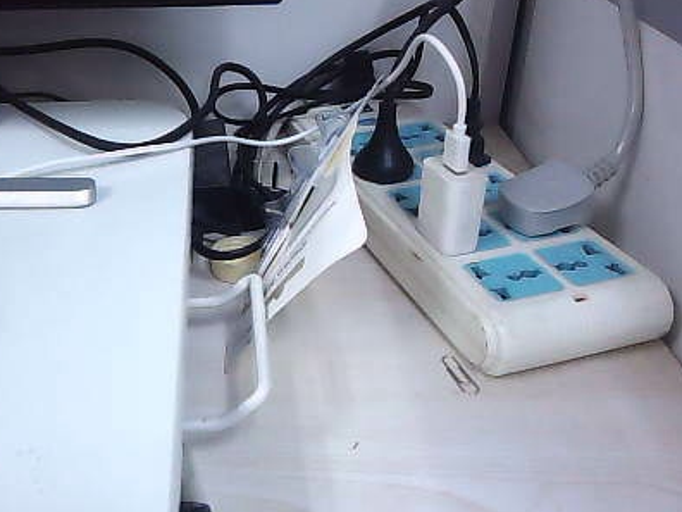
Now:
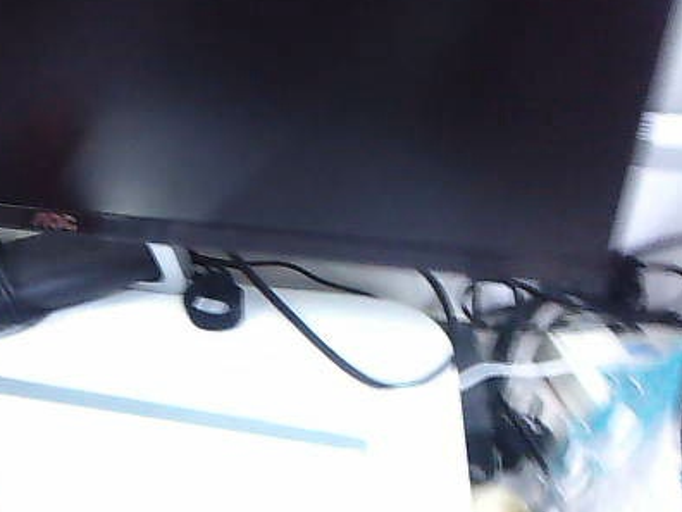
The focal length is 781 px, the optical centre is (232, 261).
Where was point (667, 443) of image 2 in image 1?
[347, 127]
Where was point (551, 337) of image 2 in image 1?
[291, 121]
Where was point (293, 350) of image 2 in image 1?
[36, 141]
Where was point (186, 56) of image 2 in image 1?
out of view
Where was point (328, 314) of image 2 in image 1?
[74, 114]
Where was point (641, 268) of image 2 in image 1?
[367, 56]
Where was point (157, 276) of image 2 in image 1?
out of view
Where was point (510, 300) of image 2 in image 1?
[258, 102]
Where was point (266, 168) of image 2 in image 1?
out of view
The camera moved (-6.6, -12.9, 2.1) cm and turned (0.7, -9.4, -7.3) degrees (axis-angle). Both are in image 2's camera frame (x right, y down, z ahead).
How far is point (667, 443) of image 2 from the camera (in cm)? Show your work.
Match in image 1: (347, 127)
Lens distortion: small
Without the rotation = (347, 127) rotated by (-0.7, 9.4, 7.3) degrees = (498, 156)
Parallax in y = 156 - 443 = -287 px
Pixels from centre = 156 - 261 = -105 px
Depth = (focal length · move down - pixels from centre · move ahead) / parallax = (781 · (-12.9) - (-105) · 2.1) / (-287) = (-10074.9 - (-220.5)) / (-287) = -9854.4 / (-287) = 34.3 cm
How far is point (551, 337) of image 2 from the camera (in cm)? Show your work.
Match in image 1: (291, 121)
Lens distortion: small
Without the rotation = (291, 121) rotated by (-0.7, 9.4, 7.3) degrees = (439, 144)
Parallax in y = 144 - 337 = -193 px
Pixels from centre = 144 - 261 = -117 px
Depth = (focal length · move down - pixels from centre · move ahead) / parallax = (781 · (-12.9) - (-117) · 2.1) / (-193) = (-10074.9 - (-245.7)) / (-193) = -9829.2 / (-193) = 50.9 cm
